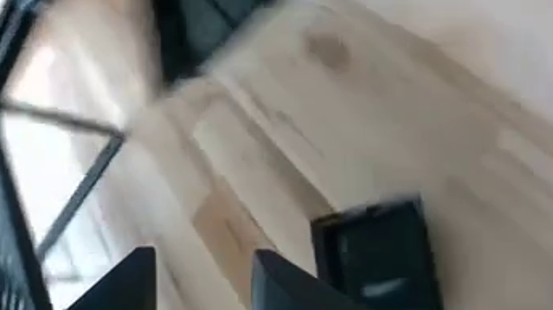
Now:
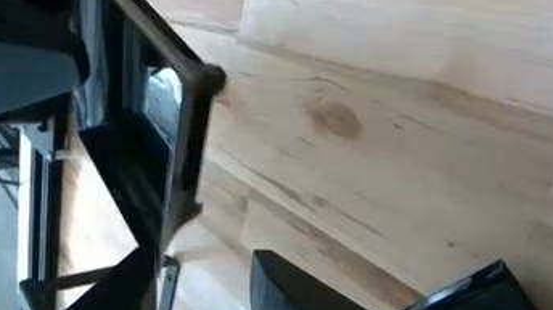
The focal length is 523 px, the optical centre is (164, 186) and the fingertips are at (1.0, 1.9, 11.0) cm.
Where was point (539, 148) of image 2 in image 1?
[483, 117]
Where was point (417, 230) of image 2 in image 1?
[355, 159]
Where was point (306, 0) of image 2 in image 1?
out of view
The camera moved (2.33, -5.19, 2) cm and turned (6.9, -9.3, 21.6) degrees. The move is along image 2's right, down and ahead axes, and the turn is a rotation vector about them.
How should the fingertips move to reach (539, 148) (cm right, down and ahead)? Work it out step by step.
In image 1: (483, 117)
Lens distortion: small
With the camera's turn undone = (483, 117) rotated by (-6.9, 9.3, -21.6) degrees = (559, 35)
Disparity in y = 35 - 148 = -113 px
Pixels from centre = 35 - 186 = -151 px
Depth = (focal length * move down - pixels from centre * move ahead) / disparity = (523 * (-5.19) - (-151) * 2) / (-113) = (-2714.37 - (-302)) / (-113) = -2412.37 / (-113) = 21.3 cm
Right of the camera: about 15.5 cm
Down from the camera: about -1.6 cm
Offset = (right, down, depth) - fingertips = (15.5, -1.6, 21.3) - (1.0, 1.9, 11.0) = (14.5, -3.5, 10.3) cm
Between the fingers? no
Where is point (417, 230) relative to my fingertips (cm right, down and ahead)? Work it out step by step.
In image 1: (355, 159)
Lens distortion: small
With the camera's turn undone = (355, 159) rotated by (-6.9, 9.3, -21.6) degrees = (441, 131)
Disparity in y = 131 - 230 = -99 px
Pixels from centre = 131 - 186 = -55 px
Depth = (focal length * move down - pixels from centre * move ahead) / disparity = (523 * (-5.19) - (-55) * 2) / (-99) = (-2714.37 - (-110)) / (-99) = -2604.37 / (-99) = 26.3 cm
Right of the camera = (x - centre x) * depth / focal length = (417 - 164) * 26.3 / 523 = 12.7 cm
Down from the camera = (y - centre y) * depth / focal length = (230 - 186) * 26.3 / 523 = 2.2 cm
Offset = (right, down, depth) - fingertips = (12.7, 2.2, 26.3) - (1.0, 1.9, 11.0) = (11.7, 0.3, 15.3) cm
Between the fingers? no
